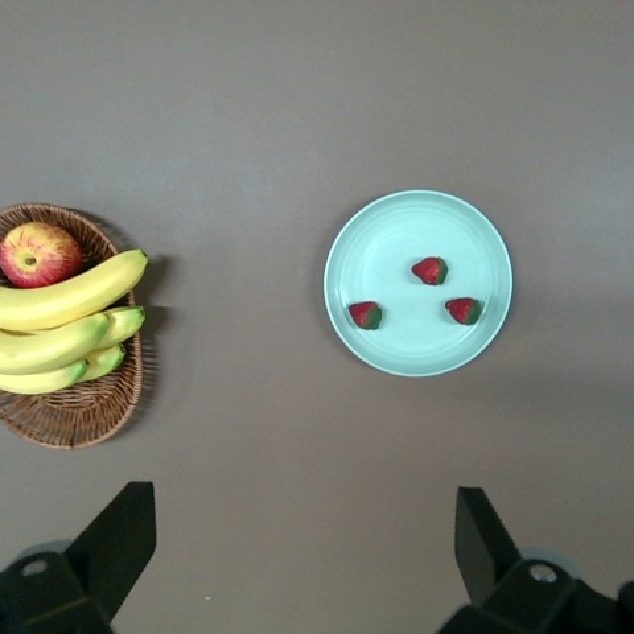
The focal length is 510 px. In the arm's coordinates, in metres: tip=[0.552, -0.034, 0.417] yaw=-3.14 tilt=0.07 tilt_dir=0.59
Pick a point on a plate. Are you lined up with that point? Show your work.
Plate: pixel (411, 225)
Spot straight below the gripper: (350, 332)
Gap right in the picture: about 0.068 m
Gap up in the picture: about 0.116 m
Picture right, in the arm's axes = (cos(yaw), sin(yaw)) = (cos(-3.14), sin(-3.14)) = (-1.000, -0.002)
Picture up, in the arm's axes = (-sin(yaw), cos(yaw)) = (0.002, -1.000)
Move = gap right * picture right + gap up * picture up = 0.068 * (-1.000, -0.002) + 0.116 * (0.002, -1.000) = (-0.068, -0.116) m
New position = tip + move = (0.552, -0.034) + (-0.068, -0.116) = (0.484, -0.150) m
Distance to move = sqrt((-0.068)^2 + (-0.116)^2) = 0.134 m
Lined up (within 0.02 m)? 0.134 >= 0.02, so no
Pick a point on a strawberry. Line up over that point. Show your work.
Strawberry: pixel (432, 270)
Spot straight below the gripper: (350, 332)
Gap right in the picture: about 0.087 m
Gap up in the picture: about 0.068 m
Picture right, in the arm's axes = (cos(yaw), sin(yaw)) = (cos(-3.14), sin(-3.14)) = (-1.000, -0.002)
Picture up, in the arm's axes = (-sin(yaw), cos(yaw)) = (0.002, -1.000)
Move = gap right * picture right + gap up * picture up = 0.087 * (-1.000, -0.002) + 0.068 * (0.002, -1.000) = (-0.087, -0.068) m
New position = tip + move = (0.552, -0.034) + (-0.087, -0.068) = (0.465, -0.102) m
Distance to move = sqrt((-0.087)^2 + (-0.068)^2) = 0.110 m
Lined up before the move (within 0.02 m)? 0.110 >= 0.02, so no
